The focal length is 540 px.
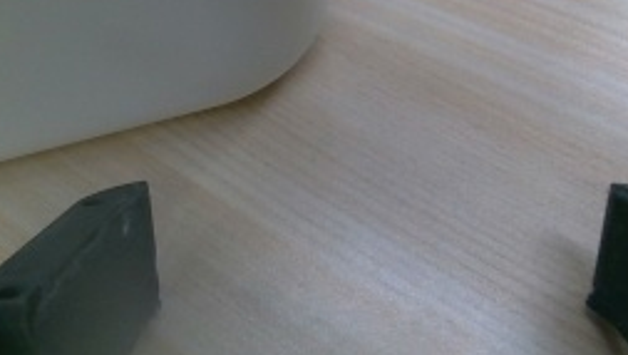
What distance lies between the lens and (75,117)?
0.344 ft

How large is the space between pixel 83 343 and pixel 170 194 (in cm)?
4.7

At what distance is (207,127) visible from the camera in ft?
0.40

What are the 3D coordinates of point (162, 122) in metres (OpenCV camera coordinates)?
(-0.034, -0.012, 0.122)

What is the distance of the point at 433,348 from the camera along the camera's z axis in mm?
97

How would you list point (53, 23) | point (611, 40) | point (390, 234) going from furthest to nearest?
point (611, 40) > point (390, 234) > point (53, 23)

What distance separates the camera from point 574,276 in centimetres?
10.2

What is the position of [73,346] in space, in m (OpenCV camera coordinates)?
(-0.030, 0.021, 0.068)

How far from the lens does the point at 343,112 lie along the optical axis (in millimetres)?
122

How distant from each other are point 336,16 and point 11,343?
0.10 meters

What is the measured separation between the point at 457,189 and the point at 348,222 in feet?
0.08

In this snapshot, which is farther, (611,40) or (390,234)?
(611,40)

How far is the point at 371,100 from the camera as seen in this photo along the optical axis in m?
0.12

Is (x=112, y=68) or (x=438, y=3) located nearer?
(x=112, y=68)

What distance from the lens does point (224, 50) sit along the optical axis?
0.10 metres

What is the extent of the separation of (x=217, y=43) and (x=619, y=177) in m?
0.09

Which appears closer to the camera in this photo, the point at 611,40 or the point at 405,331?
the point at 405,331

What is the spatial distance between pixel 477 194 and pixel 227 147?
0.05 metres

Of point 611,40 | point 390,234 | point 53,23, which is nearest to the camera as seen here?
point 53,23

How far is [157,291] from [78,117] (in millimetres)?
37

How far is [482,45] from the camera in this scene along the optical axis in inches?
5.11

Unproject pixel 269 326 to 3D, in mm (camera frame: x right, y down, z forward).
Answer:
(-8, 28, 100)

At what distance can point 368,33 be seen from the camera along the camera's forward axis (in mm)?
133
